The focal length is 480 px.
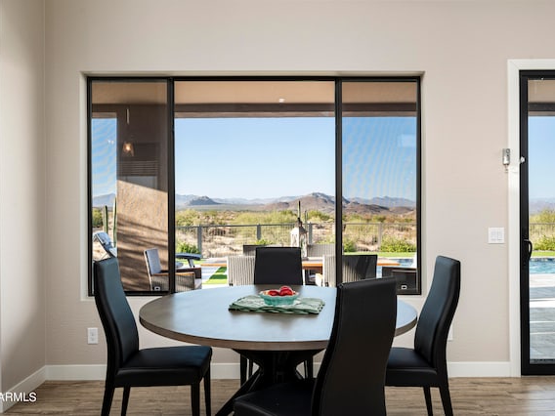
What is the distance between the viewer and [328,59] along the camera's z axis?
146 inches

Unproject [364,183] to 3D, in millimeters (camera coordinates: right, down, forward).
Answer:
(714, -203, 3882)

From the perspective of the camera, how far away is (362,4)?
12.2ft

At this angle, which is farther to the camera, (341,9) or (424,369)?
(341,9)

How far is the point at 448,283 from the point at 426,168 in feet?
4.82

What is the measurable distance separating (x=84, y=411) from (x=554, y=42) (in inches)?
170

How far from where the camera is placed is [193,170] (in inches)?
153

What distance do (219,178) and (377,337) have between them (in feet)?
7.79

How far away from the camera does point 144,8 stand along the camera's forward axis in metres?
3.68

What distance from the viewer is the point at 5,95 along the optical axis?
10.2ft

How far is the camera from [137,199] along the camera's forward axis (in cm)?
382

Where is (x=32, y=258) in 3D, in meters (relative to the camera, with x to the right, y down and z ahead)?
(-1.78, 0.37, 3.47)

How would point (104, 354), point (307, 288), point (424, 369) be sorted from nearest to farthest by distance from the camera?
point (424, 369)
point (307, 288)
point (104, 354)

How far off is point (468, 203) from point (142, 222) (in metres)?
2.58

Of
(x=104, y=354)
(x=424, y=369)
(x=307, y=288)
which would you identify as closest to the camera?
(x=424, y=369)

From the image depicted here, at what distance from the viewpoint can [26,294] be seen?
133 inches

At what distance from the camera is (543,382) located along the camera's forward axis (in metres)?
3.56

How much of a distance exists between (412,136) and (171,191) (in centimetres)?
200

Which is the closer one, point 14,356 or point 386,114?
point 14,356

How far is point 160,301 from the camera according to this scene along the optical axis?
268cm

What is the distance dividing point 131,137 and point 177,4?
1092 millimetres

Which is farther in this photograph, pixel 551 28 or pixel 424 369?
pixel 551 28

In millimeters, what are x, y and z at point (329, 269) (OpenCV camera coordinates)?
(427, 498, 3883)
